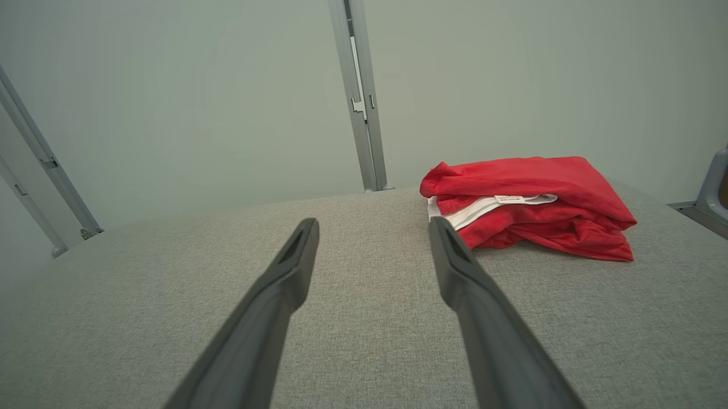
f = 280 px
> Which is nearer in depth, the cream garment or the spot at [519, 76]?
no cream garment in view
> Need to know how much deeper the spot at [637, 180] is than the spot at [99, 258]. (Unit: millimeters) Just the number.
254
> is the spot at [217, 242] more distant from the lens than the spot at [152, 395]
yes
